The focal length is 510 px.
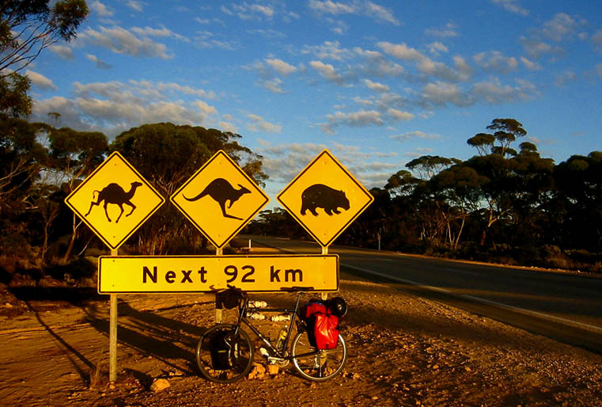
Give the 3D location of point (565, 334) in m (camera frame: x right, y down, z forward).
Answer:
(4.39, 2.17, 8.50)

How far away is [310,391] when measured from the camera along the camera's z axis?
5.21m

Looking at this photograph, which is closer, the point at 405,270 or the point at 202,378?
the point at 202,378

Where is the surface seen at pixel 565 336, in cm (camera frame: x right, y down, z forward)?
(428, 216, 830)

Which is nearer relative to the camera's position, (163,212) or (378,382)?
(378,382)

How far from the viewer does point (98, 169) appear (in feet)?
19.5

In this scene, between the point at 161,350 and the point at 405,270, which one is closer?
the point at 161,350

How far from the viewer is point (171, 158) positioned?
27203mm

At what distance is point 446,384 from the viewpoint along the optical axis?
5.43m

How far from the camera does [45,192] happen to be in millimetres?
29375

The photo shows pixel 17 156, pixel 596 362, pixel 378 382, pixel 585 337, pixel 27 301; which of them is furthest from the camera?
pixel 17 156

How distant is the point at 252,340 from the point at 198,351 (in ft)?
6.62

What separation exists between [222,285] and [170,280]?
59 centimetres

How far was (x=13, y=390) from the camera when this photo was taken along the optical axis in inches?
215

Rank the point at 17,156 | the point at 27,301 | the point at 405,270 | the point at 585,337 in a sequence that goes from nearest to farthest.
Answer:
the point at 585,337 → the point at 27,301 → the point at 405,270 → the point at 17,156

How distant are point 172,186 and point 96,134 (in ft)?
18.2

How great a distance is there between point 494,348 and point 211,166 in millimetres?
4597

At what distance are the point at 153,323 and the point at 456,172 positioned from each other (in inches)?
1492

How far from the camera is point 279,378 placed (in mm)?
5637

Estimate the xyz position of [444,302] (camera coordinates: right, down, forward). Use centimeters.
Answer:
(333, 230, 1185)

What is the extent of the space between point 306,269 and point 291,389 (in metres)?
1.30

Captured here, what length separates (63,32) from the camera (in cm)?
1612

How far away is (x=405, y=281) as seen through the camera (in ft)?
54.6
